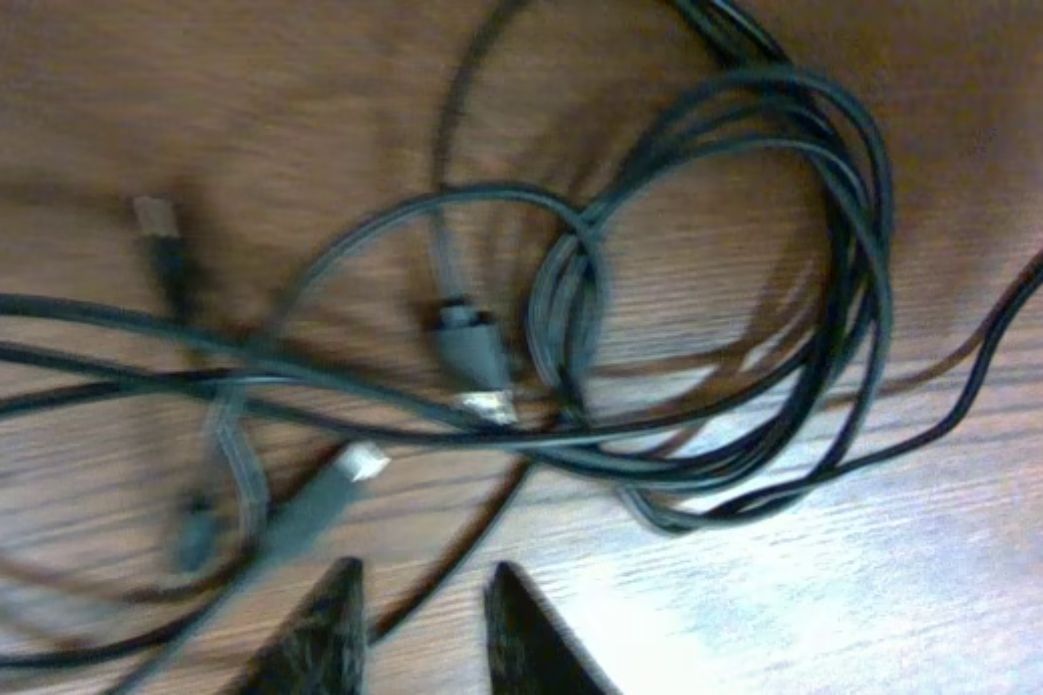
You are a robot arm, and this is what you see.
If the photo were read like a map with north at the top, which of the silver connector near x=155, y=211 or the plug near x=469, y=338 would be further south?
Answer:
the plug
Facing the camera, which way do I nudge the silver connector so it gets nearer the plug, my right or left?
Answer:
left
Scanning this photo from bottom to top, which of the plug or the silver connector do you reach last?
Answer:
the silver connector
Which way does the silver connector slide in the picture if it's pulled toward the plug, right or left?
Answer:
right
